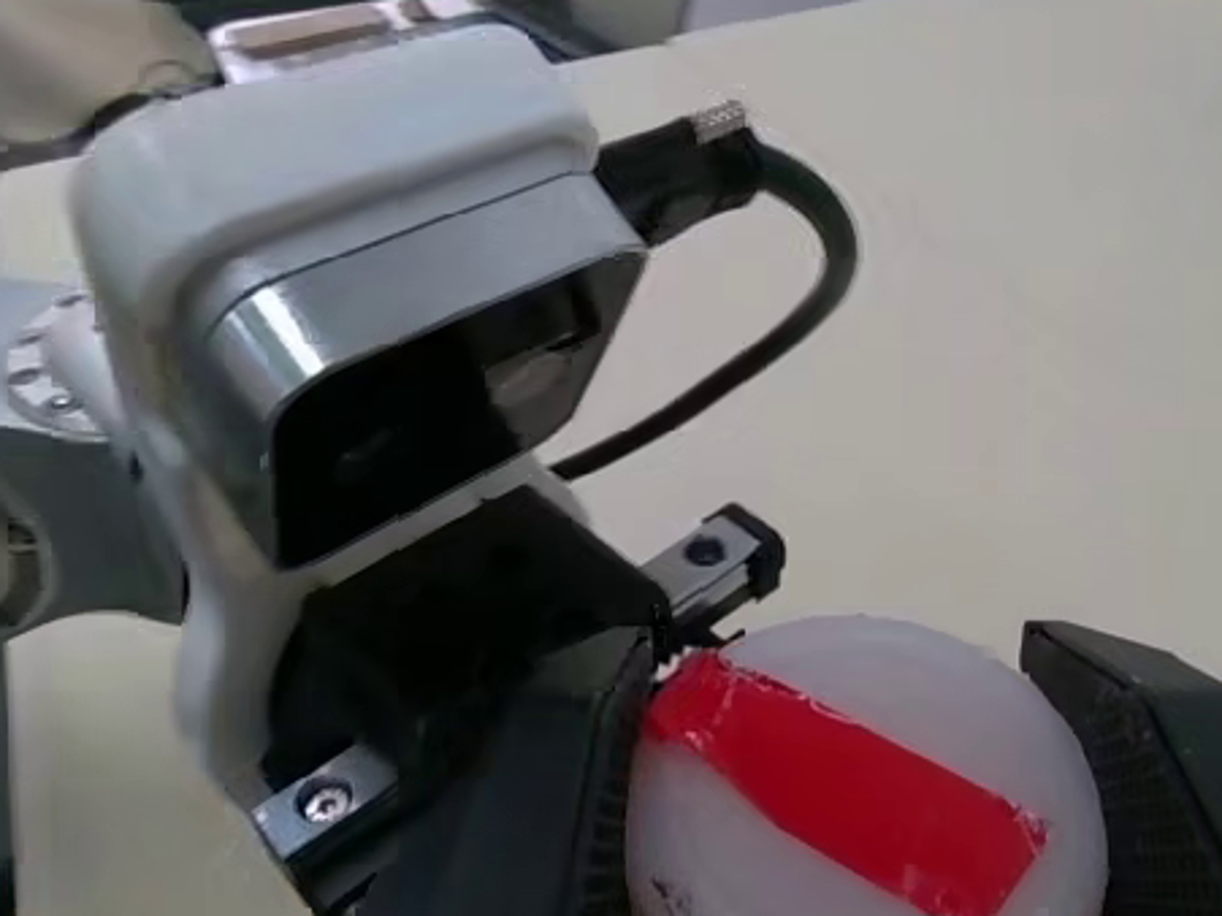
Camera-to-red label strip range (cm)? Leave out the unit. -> 7.5
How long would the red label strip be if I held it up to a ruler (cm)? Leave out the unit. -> 3.1
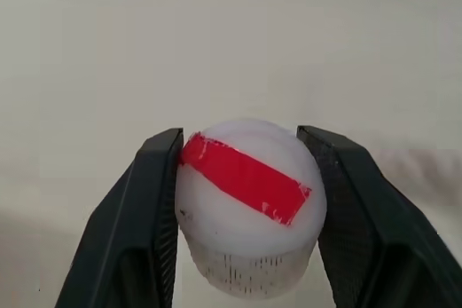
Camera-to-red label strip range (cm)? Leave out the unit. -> 7.1
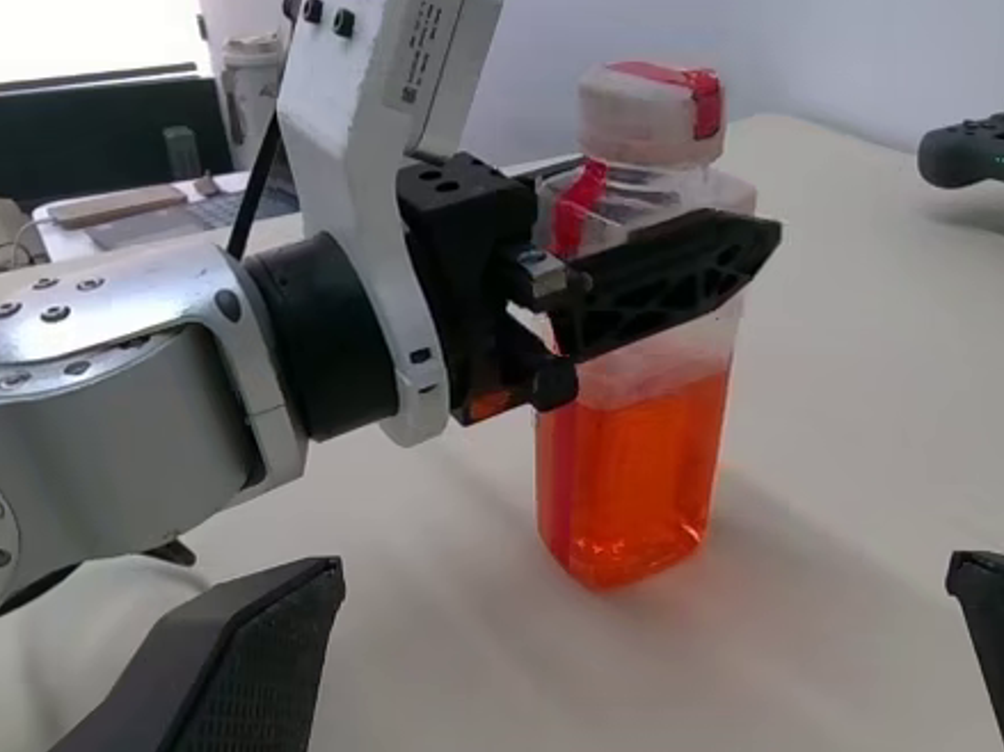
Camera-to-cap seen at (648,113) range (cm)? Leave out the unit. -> 21.7
